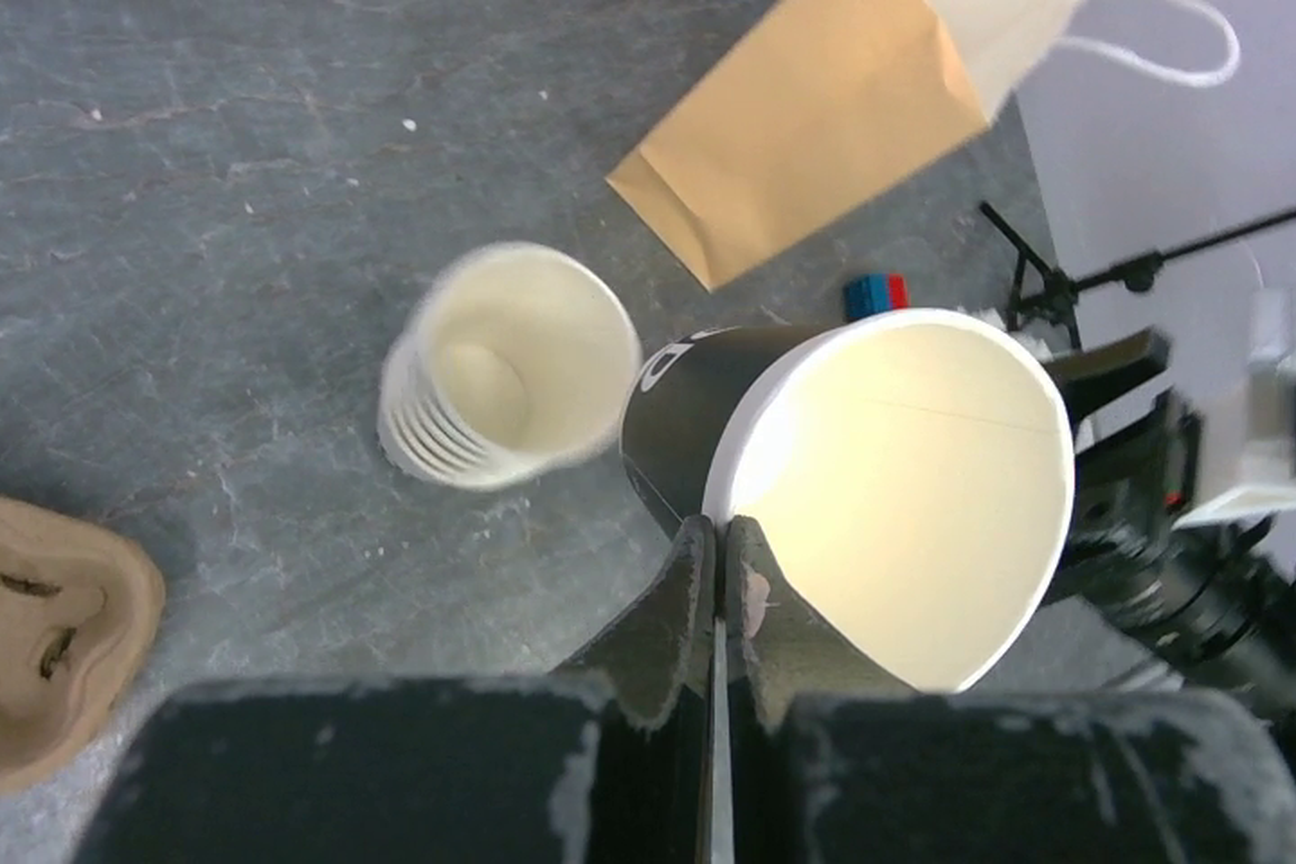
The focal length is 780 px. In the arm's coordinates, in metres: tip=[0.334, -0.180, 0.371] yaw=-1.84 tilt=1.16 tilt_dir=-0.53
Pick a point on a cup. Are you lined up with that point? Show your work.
Cup: pixel (870, 432)
Spot straight below the gripper: (414, 579)
Gap right in the image ≈ 0.063 m
Gap up in the image ≈ 0.031 m
Image right, in the arm's axes = (cos(yaw), sin(yaw)) = (cos(-1.84), sin(-1.84)) = (-0.266, -0.964)
Image up, in the arm's axes = (-sin(yaw), cos(yaw)) = (0.964, -0.266)
Move = gap right * image right + gap up * image up = 0.063 * (-0.266, -0.964) + 0.031 * (0.964, -0.266) = (0.013, -0.069) m
New position = tip + move = (0.334, -0.180) + (0.013, -0.069) = (0.347, -0.249) m
Length of the move = sqrt(0.013^2 + (-0.069)^2) = 0.070 m
Lined up (within 0.02 m)? 0.070 >= 0.02, so no
